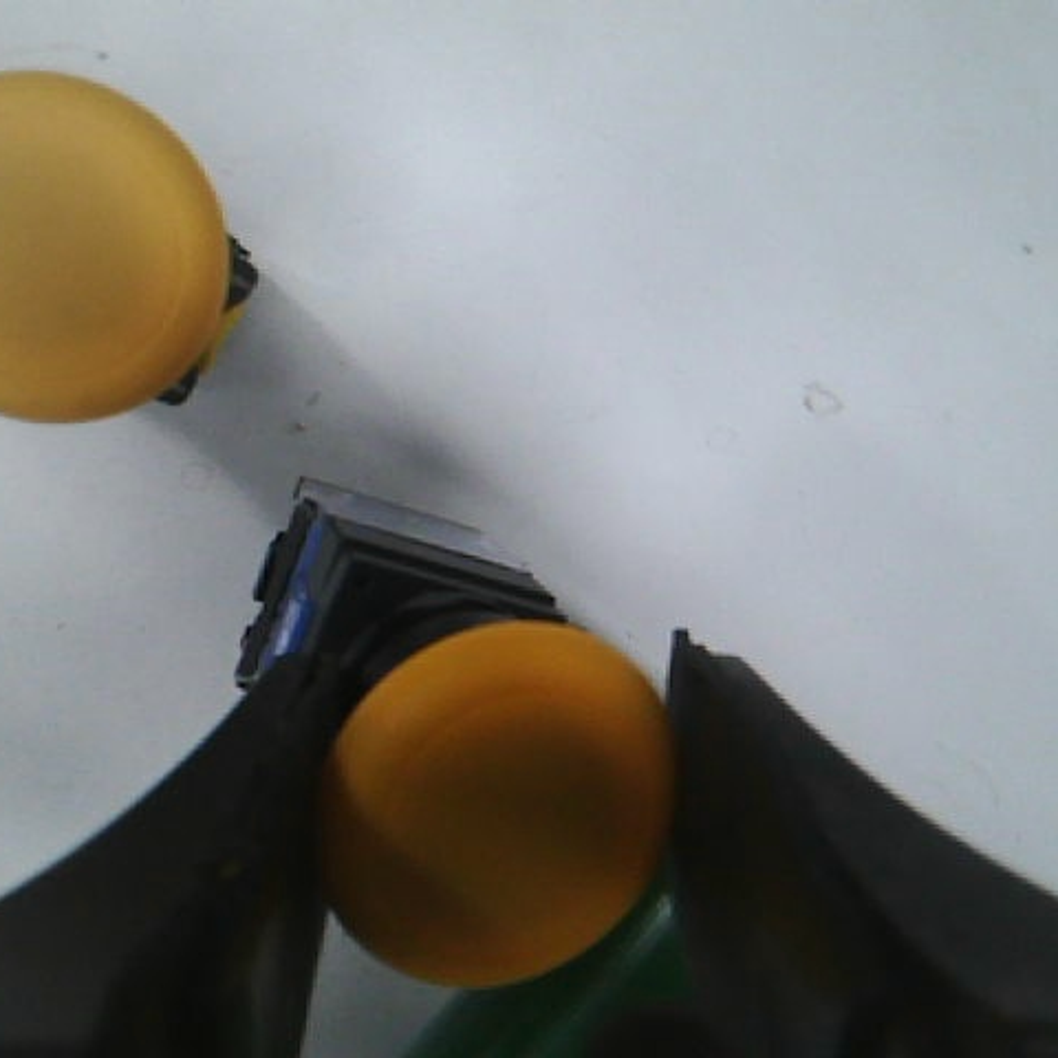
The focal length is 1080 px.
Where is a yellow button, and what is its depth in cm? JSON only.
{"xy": [45, 243], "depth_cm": 11.8}
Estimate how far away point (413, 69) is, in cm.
19.7
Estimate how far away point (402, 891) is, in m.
0.107
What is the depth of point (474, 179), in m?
0.203
